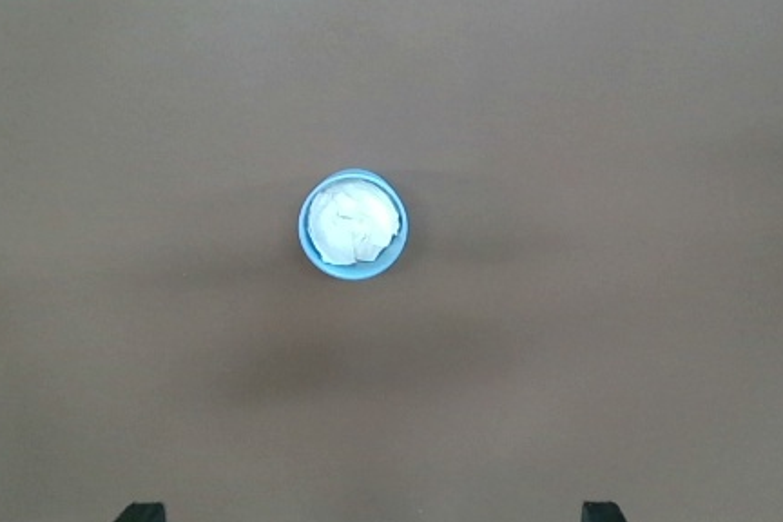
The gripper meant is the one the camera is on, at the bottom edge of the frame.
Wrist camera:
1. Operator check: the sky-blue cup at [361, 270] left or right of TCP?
Left.
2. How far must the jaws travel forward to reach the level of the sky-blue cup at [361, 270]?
Approximately 37.4 cm.
